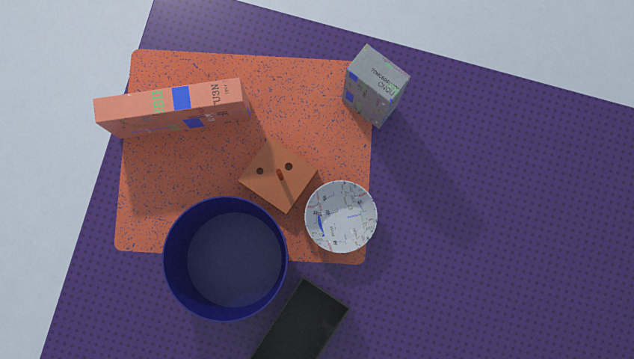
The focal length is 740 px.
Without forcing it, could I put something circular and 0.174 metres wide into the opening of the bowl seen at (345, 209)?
no
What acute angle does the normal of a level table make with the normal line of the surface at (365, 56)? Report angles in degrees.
0
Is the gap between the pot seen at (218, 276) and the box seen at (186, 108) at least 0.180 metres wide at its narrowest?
no
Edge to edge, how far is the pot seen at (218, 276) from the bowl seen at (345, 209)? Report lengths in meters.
0.029
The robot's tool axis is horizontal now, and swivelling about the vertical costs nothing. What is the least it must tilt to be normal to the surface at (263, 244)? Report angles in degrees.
90
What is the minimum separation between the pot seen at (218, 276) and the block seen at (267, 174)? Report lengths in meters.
0.015
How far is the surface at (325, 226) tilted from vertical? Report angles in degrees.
90
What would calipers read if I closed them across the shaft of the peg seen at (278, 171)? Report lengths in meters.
0.006
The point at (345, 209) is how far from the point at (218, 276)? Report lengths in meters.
0.173
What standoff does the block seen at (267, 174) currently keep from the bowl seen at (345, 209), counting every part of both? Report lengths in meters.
0.014
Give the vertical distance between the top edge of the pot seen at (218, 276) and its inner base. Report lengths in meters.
0.094
